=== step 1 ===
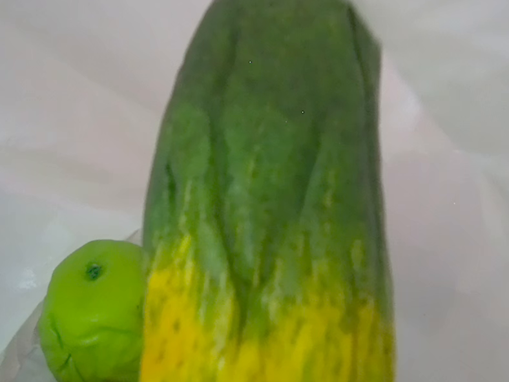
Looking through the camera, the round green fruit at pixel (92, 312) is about twenty-one centimetres away.
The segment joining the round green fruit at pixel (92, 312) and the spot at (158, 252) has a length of sixteen centimetres.
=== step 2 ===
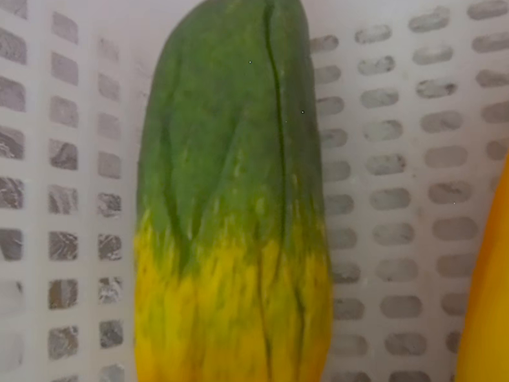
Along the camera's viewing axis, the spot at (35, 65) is ten centimetres out.
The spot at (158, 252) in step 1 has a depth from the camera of seven centimetres.
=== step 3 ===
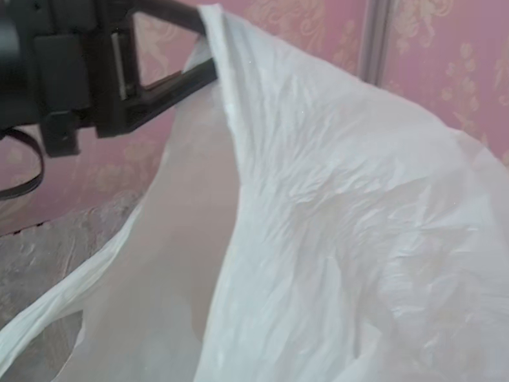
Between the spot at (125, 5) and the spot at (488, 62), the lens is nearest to the spot at (125, 5).
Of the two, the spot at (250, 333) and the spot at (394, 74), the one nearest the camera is the spot at (250, 333).
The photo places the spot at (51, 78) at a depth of eighteen centimetres.
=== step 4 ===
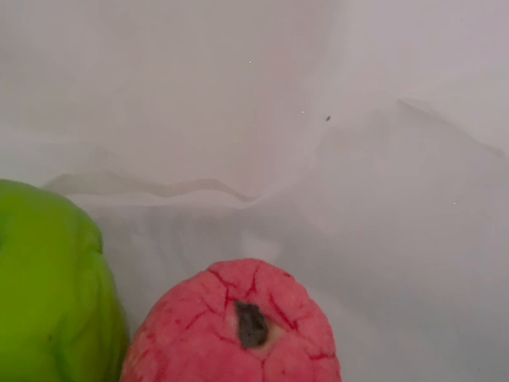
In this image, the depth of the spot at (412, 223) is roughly twenty-three centimetres.
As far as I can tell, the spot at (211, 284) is twelve centimetres from the camera.
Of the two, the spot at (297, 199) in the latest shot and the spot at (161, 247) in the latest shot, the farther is the spot at (297, 199) in the latest shot.
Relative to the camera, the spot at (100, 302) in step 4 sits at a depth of fourteen centimetres.
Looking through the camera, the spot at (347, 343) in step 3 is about seventeen centimetres away.
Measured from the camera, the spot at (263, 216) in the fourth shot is twenty-two centimetres away.
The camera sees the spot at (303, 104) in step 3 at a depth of twenty-two centimetres.
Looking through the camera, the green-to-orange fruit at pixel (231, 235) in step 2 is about nine centimetres away.
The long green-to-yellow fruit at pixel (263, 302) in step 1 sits six centimetres from the camera.
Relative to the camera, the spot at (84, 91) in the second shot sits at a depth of eleven centimetres.
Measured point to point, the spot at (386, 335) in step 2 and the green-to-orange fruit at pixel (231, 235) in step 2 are six centimetres apart.
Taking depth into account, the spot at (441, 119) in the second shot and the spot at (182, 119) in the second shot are seven centimetres apart.
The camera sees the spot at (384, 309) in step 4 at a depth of nineteen centimetres.
